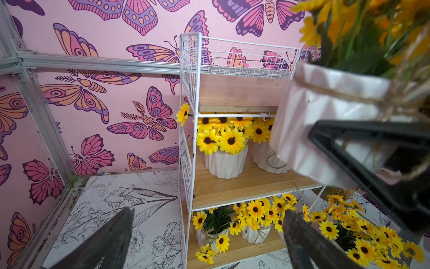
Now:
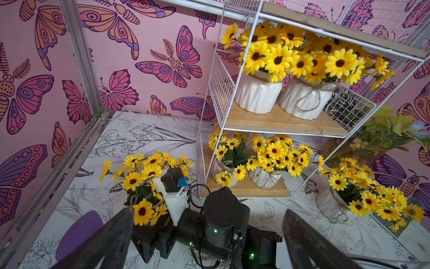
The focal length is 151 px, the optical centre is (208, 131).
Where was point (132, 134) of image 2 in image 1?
[107, 203]
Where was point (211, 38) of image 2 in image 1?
[179, 92]
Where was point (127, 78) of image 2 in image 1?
[100, 141]
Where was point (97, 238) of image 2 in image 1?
on the gripper
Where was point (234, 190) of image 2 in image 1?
[223, 255]
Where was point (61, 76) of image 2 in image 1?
[22, 160]
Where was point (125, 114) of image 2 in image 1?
[101, 178]
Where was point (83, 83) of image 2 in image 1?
[51, 156]
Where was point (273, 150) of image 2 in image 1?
[254, 209]
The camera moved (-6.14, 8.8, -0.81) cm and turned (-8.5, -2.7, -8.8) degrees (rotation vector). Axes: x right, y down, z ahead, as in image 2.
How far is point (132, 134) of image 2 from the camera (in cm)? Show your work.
Same point in image 1: (107, 203)
Lens distortion: small, but non-square pixels can throw off triangulation
Depth ≈ 55.9 cm
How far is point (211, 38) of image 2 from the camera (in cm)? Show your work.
Same point in image 1: (179, 92)
Lens distortion: small, but non-square pixels can throw off triangulation
Depth ≈ 54.3 cm
